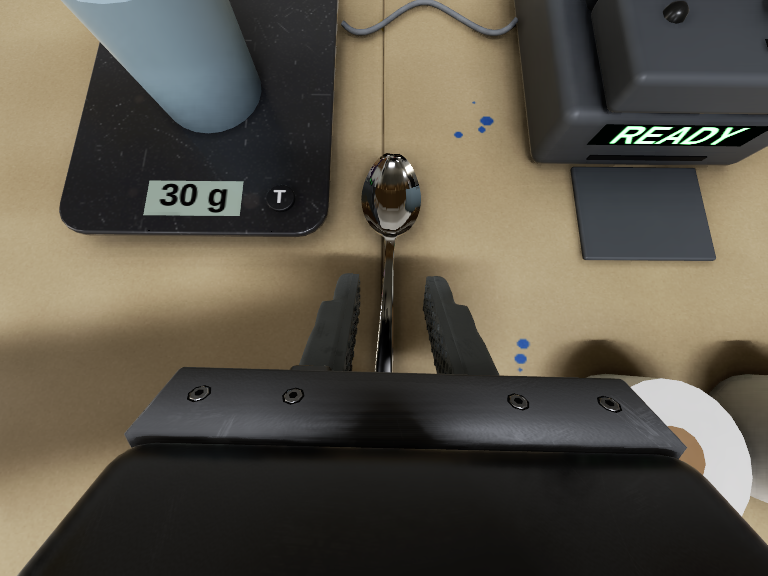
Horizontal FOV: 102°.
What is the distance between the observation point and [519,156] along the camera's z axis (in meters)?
0.227

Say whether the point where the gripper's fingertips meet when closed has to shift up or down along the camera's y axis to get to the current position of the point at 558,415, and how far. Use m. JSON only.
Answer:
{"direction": "down", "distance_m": 0.026}

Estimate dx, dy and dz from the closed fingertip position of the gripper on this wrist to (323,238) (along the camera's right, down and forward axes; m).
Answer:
(-0.046, -0.036, 0.047)

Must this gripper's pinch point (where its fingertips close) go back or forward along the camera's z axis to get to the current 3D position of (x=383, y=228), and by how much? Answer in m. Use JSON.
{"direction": "forward", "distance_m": 0.043}

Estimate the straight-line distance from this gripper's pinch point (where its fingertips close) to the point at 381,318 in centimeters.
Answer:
3.1

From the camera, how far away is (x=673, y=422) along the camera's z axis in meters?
0.151

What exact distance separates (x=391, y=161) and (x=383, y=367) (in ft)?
0.453

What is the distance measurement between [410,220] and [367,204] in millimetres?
31

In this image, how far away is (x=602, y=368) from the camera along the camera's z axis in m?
0.195

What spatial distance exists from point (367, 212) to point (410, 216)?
0.029m

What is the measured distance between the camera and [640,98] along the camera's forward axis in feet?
0.536

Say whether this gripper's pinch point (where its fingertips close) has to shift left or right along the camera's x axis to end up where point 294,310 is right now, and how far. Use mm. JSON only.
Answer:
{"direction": "left", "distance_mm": 62}

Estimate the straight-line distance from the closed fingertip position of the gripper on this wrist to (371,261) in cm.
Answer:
5.0

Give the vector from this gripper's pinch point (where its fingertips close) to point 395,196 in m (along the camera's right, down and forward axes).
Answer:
(0.004, -0.066, 0.052)

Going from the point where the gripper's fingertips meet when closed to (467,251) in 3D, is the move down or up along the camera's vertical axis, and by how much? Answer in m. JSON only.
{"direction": "up", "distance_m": 0.027}

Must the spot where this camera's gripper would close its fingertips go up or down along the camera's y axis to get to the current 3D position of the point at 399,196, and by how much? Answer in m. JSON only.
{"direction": "up", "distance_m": 0.066}

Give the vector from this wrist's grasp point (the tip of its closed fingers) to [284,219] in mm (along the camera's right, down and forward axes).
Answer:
(-67, -45, 31)

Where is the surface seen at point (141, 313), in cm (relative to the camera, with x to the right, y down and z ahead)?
(-15.6, 1.6, 19.9)

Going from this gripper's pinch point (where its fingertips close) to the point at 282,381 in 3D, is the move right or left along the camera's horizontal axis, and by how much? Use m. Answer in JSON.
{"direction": "left", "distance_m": 0.028}

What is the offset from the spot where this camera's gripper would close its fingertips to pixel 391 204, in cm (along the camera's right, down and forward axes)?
(0.1, -6.0, 5.1)
